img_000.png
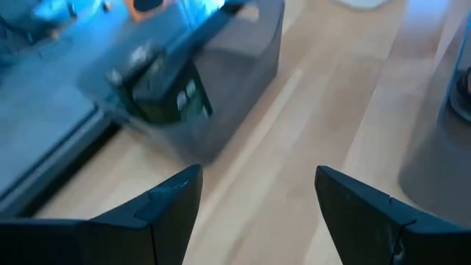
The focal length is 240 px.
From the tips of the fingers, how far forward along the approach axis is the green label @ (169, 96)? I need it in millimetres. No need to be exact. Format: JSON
{"estimate_mm": 93}
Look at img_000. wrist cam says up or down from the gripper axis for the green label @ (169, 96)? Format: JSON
{"estimate": "up"}
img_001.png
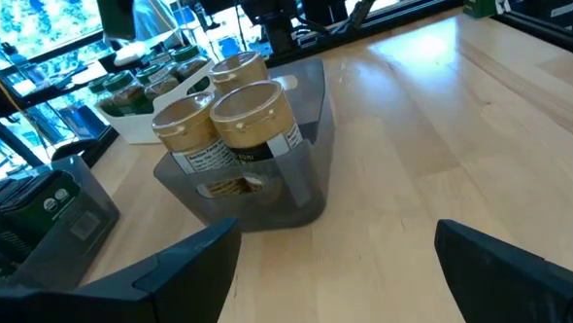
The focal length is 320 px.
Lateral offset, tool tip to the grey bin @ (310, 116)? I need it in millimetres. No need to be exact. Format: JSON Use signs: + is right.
{"right_mm": -11}
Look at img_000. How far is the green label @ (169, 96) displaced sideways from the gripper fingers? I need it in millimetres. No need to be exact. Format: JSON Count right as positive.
{"right_mm": -65}
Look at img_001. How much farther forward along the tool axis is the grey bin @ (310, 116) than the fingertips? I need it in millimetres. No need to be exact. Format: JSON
{"estimate_mm": 246}
